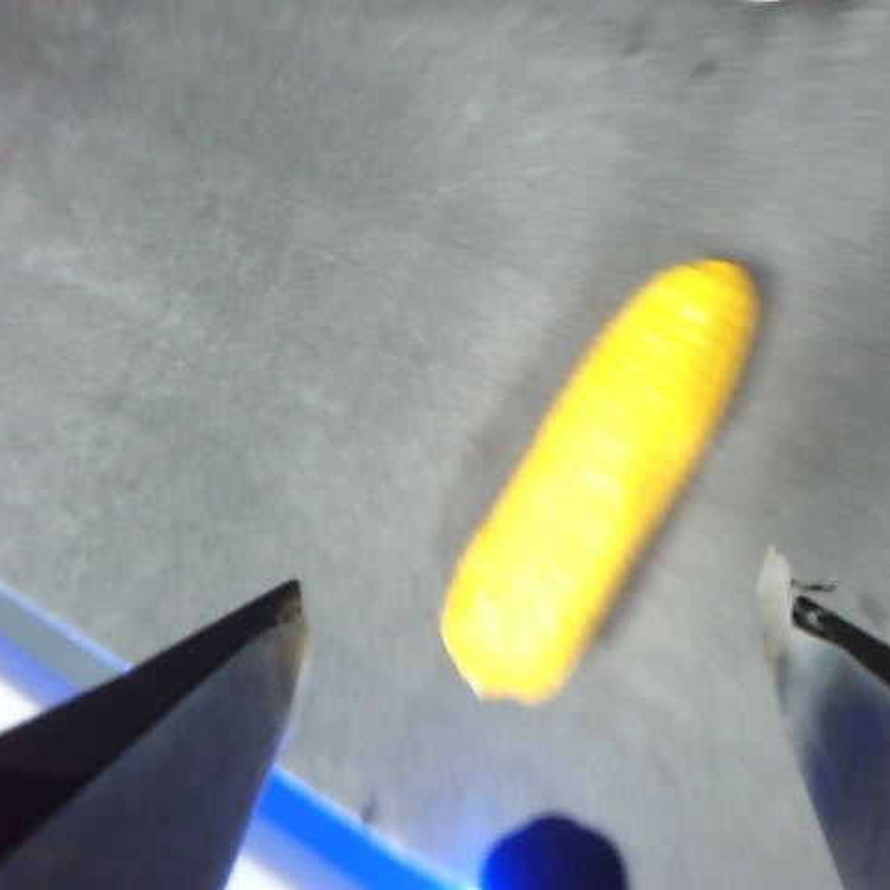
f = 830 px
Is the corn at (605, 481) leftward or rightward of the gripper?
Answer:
Right
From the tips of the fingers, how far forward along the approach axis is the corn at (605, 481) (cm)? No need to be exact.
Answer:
9 centimeters
